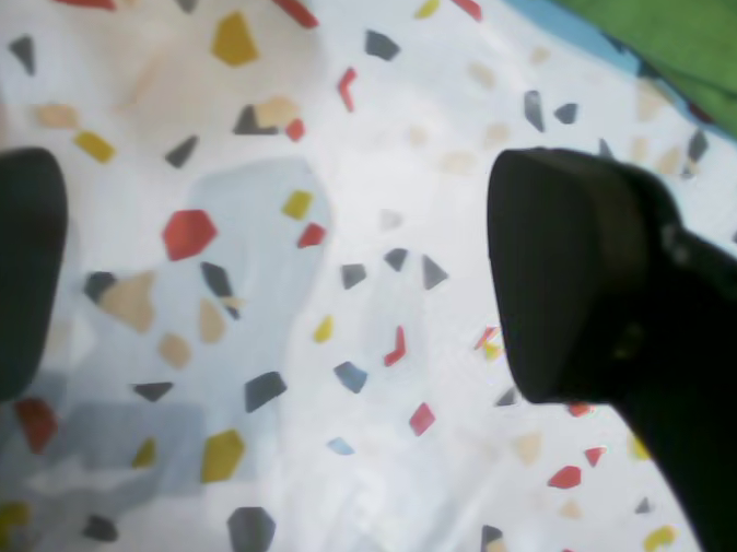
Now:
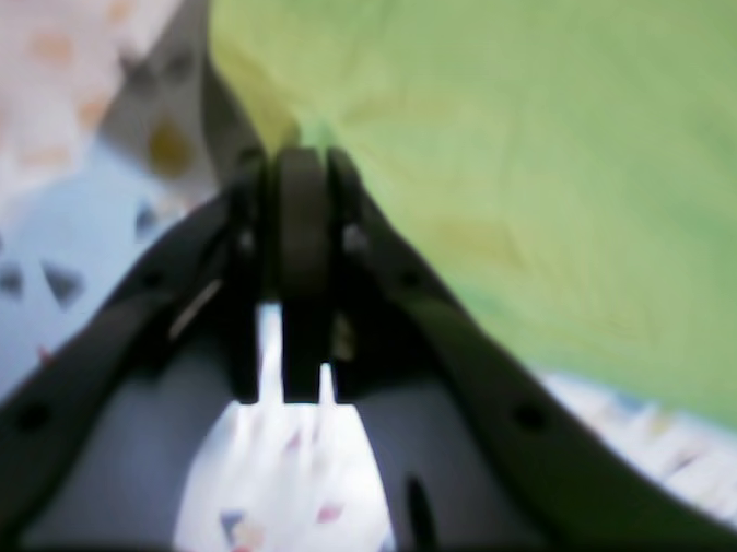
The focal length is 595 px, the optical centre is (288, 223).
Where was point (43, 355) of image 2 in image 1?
[399, 332]
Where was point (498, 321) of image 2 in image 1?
out of view
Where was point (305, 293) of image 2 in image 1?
moved
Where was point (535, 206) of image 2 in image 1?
out of view
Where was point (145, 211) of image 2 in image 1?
hidden
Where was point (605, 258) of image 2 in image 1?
out of view
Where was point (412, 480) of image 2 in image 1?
on the gripper
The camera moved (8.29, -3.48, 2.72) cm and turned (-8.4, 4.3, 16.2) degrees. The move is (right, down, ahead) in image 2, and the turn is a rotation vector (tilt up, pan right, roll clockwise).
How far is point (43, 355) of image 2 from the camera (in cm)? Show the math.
Same point in image 1: (399, 332)
Lens distortion: small
Without the rotation = (399, 332) rotated by (8.4, -4.3, -16.2) degrees = (366, 216)
Disparity in x = 366 − 43 = 323 px
Pixels from centre = 366 − 288 = 78 px
Depth = (focal length × move right − pixels from centre × move ahead) / disparity = (595 × 8.29 − 78 × 2.72) / 323 = (4932.55 − 212.16) / 323 = 4720.39 / 323 = 14.6 cm
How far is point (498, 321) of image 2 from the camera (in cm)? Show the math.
Same point in image 1: out of view, so can't triangulate
Depth by eye ≈ 17.5 cm
